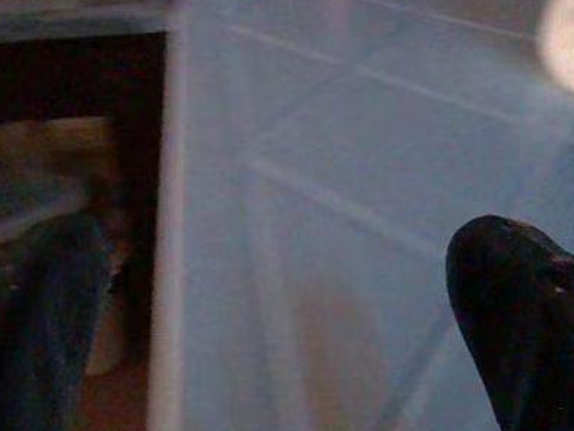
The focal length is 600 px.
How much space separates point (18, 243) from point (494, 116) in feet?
0.746

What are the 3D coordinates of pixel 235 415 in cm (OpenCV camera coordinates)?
(-1.2, 4.8, 14.1)

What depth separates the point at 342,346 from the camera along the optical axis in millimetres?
160

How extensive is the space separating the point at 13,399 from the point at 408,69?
0.874 feet

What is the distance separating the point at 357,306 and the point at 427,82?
152 mm

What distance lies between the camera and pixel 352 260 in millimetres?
186

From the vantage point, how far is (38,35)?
37.9 centimetres

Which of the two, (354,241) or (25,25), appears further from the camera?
(25,25)

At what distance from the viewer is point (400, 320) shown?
0.551 ft

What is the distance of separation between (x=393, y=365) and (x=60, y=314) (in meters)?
0.100

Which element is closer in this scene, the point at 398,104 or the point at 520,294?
the point at 520,294

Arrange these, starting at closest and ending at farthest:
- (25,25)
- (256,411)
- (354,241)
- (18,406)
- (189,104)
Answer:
(18,406) < (256,411) < (354,241) < (189,104) < (25,25)

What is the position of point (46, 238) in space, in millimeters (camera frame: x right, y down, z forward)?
(-34, 3, 82)

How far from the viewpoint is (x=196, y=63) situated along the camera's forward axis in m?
0.295

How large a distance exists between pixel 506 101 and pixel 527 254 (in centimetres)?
21.0

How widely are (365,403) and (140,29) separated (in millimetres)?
310

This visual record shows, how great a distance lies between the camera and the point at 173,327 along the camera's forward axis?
0.531ft

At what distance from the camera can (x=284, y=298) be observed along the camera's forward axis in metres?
0.172

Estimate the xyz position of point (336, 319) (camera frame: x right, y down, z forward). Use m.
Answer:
(0.014, 0.029, 0.167)

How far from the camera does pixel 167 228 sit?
0.196 m

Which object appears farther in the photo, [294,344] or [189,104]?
[189,104]

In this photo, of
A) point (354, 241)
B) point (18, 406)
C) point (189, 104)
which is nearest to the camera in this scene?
point (18, 406)

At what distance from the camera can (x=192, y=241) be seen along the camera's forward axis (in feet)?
0.621
